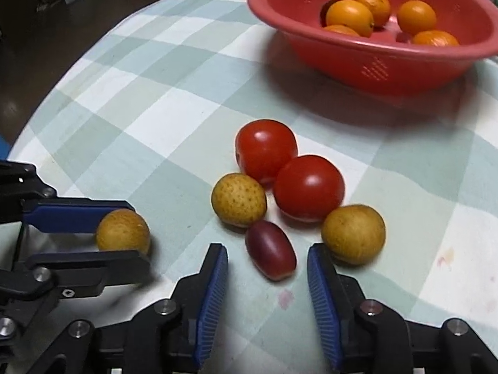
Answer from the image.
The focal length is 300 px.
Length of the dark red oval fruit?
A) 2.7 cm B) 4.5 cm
A)
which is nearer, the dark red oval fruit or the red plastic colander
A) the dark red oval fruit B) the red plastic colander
A)
